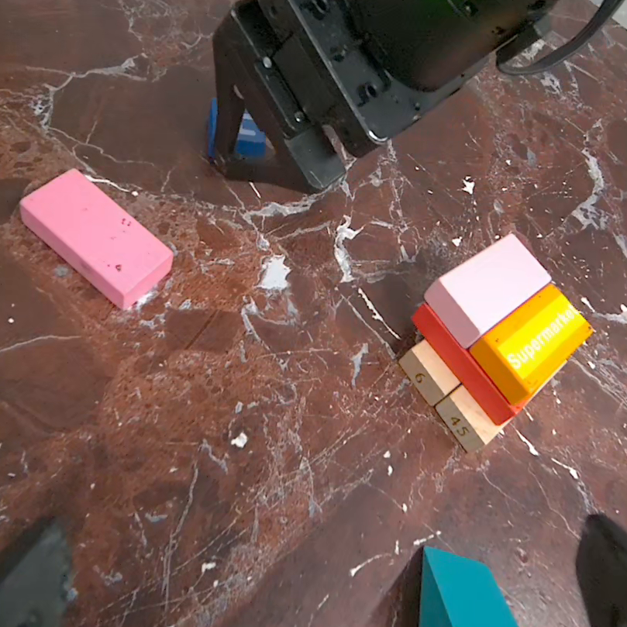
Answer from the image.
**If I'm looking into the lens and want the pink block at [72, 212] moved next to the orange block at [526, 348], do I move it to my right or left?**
left

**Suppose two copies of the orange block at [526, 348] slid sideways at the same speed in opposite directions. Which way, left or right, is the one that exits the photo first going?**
right

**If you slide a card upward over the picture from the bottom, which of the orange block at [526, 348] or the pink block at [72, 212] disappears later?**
the pink block

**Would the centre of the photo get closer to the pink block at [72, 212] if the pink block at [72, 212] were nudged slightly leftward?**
no

